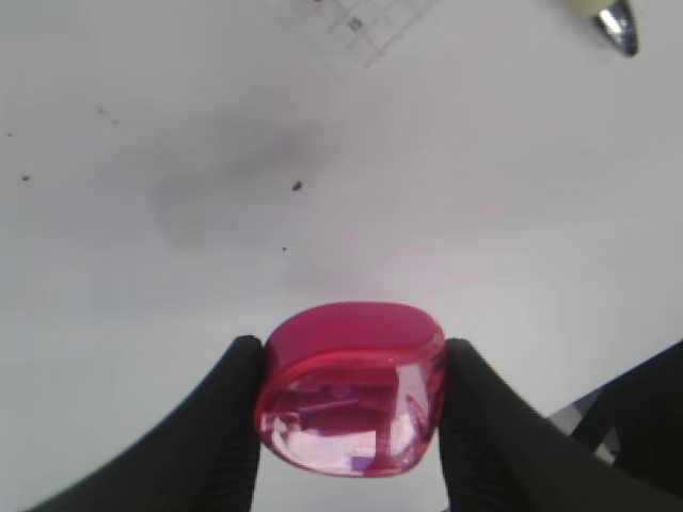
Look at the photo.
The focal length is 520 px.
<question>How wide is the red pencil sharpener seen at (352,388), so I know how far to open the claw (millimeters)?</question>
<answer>around 36mm</answer>
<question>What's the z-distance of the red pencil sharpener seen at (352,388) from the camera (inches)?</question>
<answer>around 4.0in</answer>
